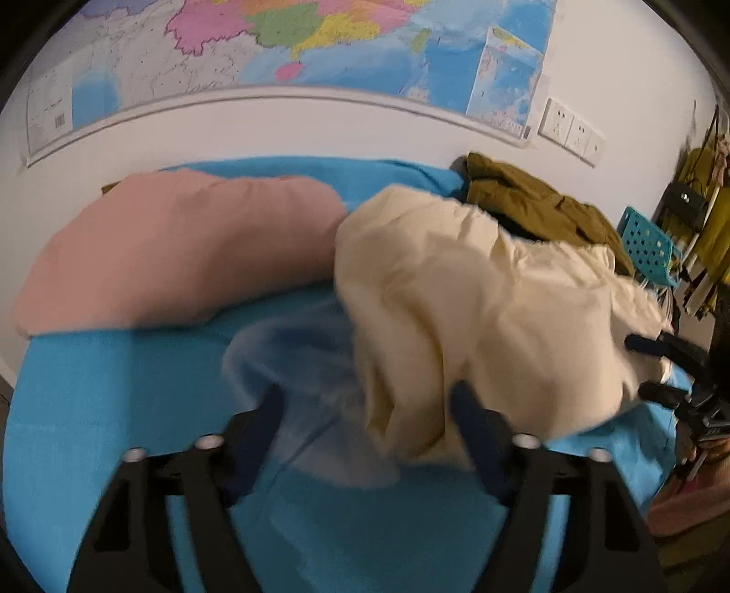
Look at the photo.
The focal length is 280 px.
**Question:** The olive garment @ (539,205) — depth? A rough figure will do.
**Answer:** 35 cm

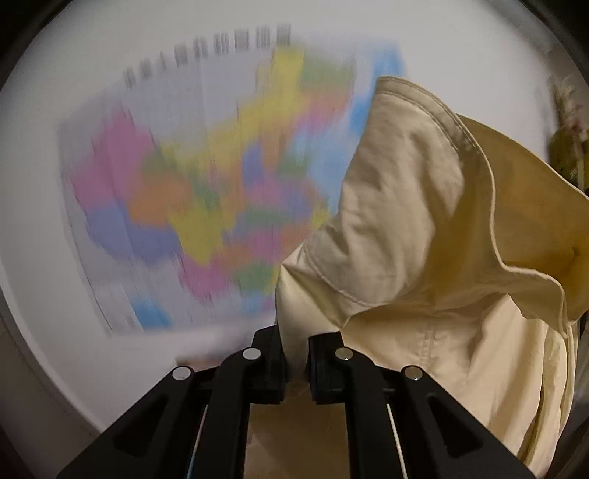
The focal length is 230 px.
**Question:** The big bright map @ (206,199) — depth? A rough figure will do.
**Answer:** 40 cm

